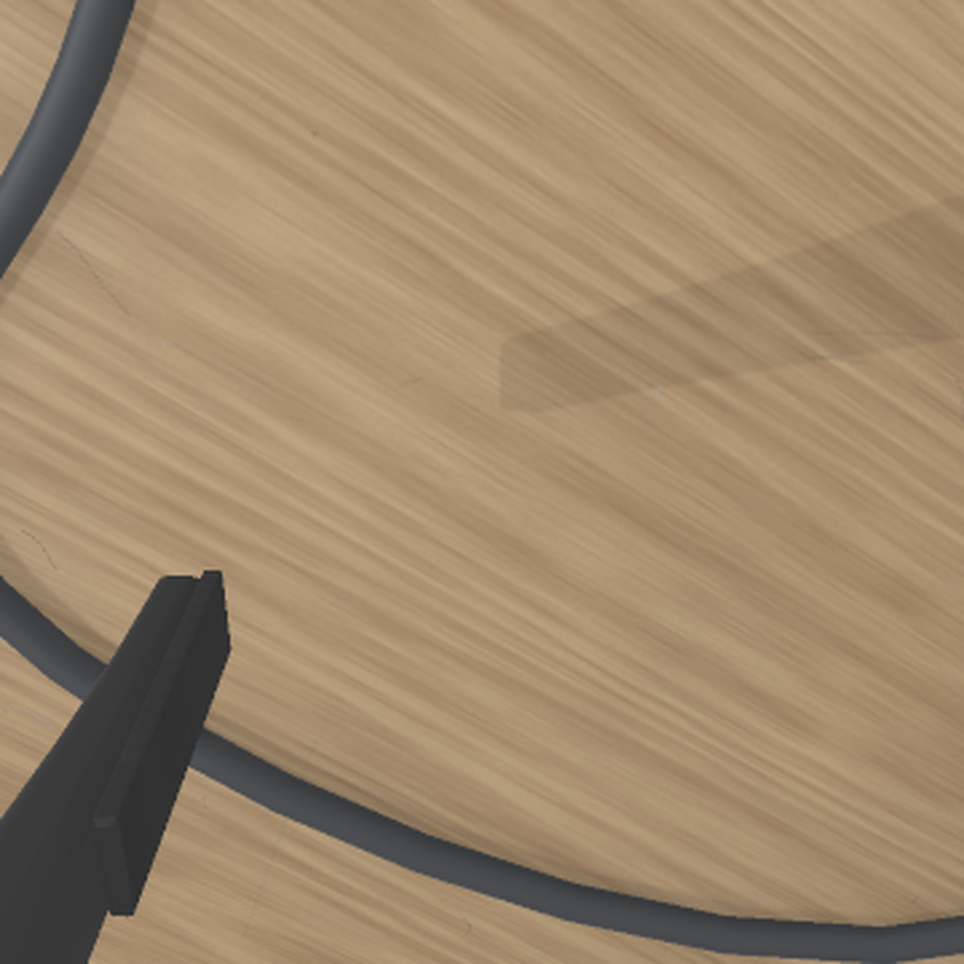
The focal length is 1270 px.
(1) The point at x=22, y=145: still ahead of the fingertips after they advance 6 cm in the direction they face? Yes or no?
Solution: no
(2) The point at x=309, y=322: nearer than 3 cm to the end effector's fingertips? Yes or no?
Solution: no
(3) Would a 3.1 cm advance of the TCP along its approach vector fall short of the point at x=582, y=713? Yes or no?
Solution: yes
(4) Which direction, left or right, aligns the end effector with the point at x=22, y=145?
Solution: left
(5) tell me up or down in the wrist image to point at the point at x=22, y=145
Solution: up
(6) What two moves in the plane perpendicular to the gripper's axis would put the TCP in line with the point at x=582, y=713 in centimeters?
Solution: 0.1 left, then 4.7 down
